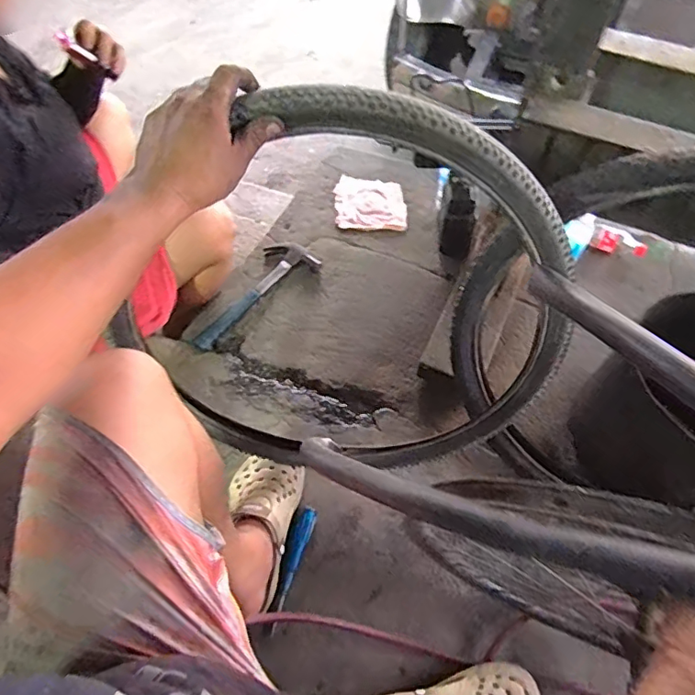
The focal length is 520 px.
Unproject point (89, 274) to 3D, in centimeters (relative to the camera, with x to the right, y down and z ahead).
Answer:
(-20.8, -5.9, 43.3)

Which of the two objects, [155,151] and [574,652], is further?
[574,652]

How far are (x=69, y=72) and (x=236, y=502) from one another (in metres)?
0.877

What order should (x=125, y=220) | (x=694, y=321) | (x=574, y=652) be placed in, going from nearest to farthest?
(x=125, y=220) → (x=694, y=321) → (x=574, y=652)

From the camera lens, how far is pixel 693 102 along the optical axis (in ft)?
2.573

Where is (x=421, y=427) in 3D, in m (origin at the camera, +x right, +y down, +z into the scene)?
(0.146, 0.155, 1.026)

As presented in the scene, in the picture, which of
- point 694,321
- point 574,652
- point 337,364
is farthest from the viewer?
point 337,364

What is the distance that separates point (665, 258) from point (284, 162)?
1.980 metres

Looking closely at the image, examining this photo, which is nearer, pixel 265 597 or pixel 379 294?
pixel 265 597

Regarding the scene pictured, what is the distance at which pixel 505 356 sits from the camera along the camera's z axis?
1.136 metres

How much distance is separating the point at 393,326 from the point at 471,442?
1.200ft

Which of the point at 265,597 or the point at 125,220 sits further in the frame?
the point at 265,597

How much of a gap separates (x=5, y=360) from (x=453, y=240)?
0.973m

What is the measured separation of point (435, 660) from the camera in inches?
33.36

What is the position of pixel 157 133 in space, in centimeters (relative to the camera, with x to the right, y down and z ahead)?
(-17.5, -19.8, 48.9)

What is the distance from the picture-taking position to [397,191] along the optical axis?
4.485 ft

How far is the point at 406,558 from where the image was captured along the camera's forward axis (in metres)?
0.911

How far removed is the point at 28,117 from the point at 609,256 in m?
1.221

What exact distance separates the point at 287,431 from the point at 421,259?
515 mm

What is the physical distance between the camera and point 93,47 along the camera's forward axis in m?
0.879

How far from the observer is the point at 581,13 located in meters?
0.606

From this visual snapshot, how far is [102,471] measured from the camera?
495 mm

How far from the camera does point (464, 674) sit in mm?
795
